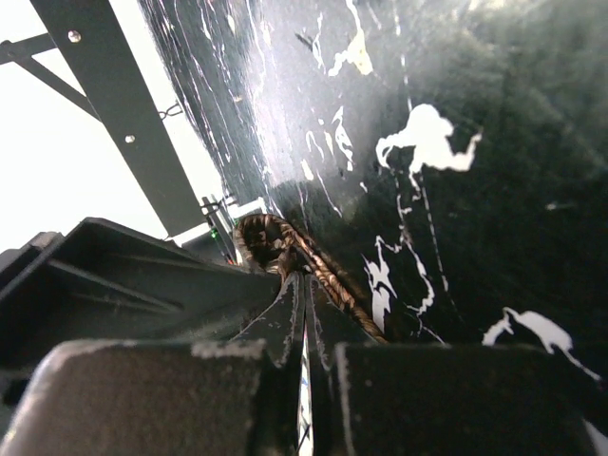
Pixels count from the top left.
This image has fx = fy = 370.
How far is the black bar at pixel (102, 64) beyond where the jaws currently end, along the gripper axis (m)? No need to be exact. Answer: 0.22m.
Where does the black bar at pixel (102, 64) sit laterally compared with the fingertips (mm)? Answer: Left by 169mm.
